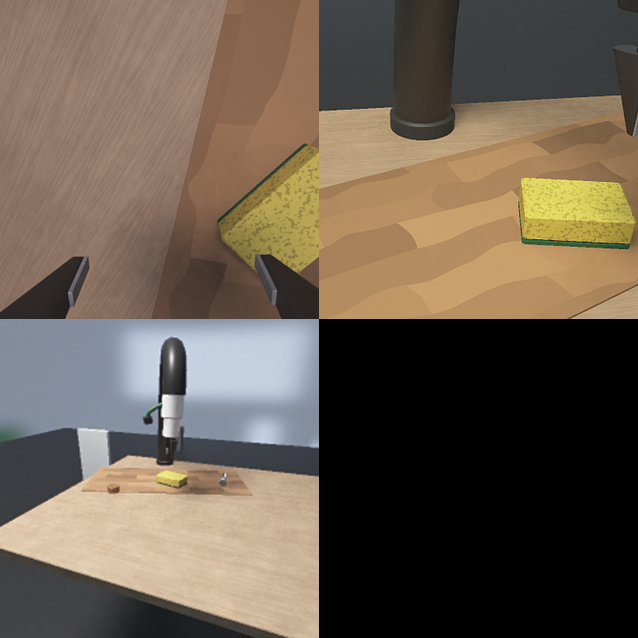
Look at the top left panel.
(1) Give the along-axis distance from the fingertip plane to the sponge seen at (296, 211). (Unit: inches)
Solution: Approximately 4.2 in
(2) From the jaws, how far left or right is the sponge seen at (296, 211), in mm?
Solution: 100 mm right
